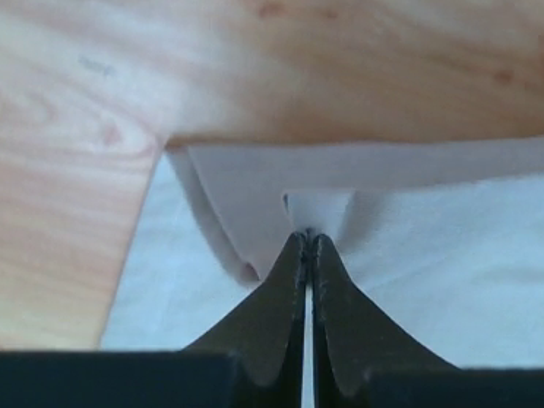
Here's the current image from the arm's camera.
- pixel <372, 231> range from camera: 0.23 metres
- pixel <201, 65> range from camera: 0.21 metres
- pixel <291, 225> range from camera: 0.23 metres
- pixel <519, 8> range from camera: 0.20 metres
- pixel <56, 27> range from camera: 0.20 metres
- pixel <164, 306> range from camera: 0.26 metres
